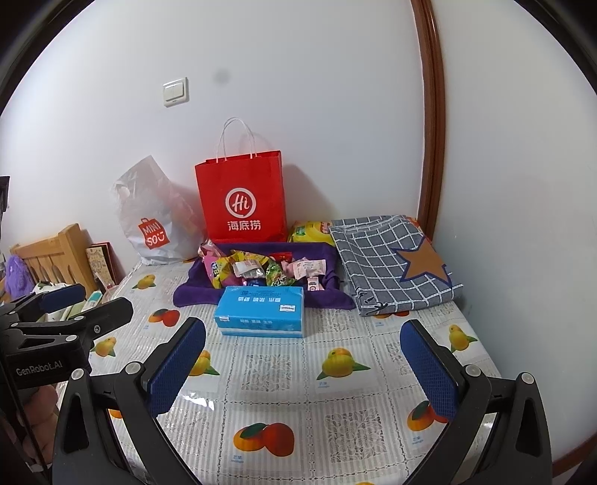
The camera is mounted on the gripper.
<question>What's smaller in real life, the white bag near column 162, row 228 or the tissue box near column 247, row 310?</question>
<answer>The tissue box.</answer>
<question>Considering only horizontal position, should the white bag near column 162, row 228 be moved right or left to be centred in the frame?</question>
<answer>Right.</answer>
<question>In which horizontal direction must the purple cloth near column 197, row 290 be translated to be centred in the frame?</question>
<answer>Right.</answer>
